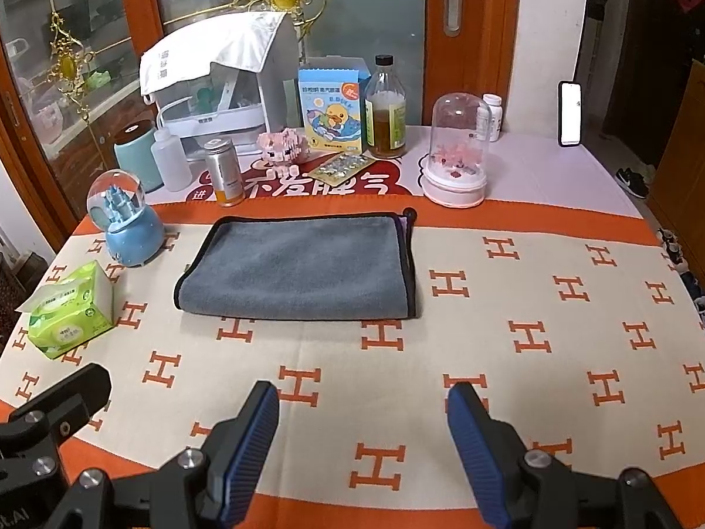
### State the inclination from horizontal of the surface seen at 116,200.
73°

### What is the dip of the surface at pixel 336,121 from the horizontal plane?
90°

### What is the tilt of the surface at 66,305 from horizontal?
12°

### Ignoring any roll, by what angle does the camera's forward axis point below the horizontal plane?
45°

